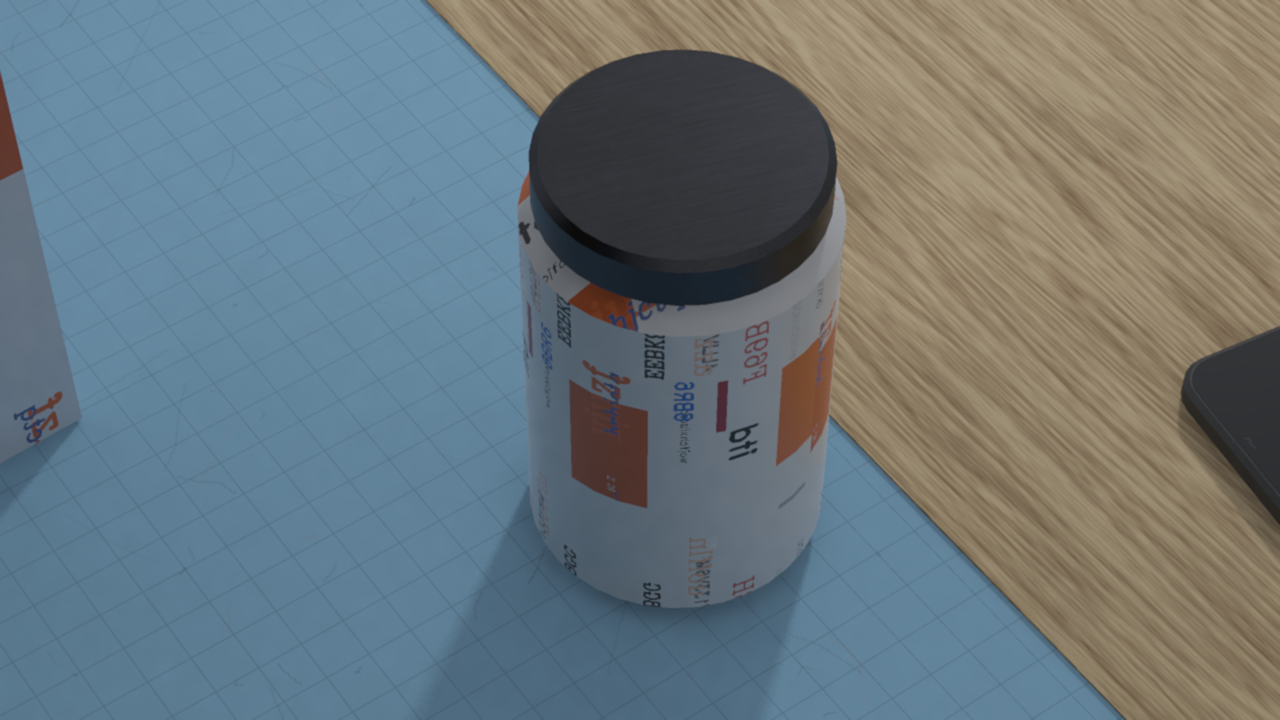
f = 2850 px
Let's figure out how wide the jar is. I need it in cm. A rough figure will do.
7 centimeters.
What depth would a depth sensor at the camera report for the jar (cm)? A rough figure will do.
63 centimeters.
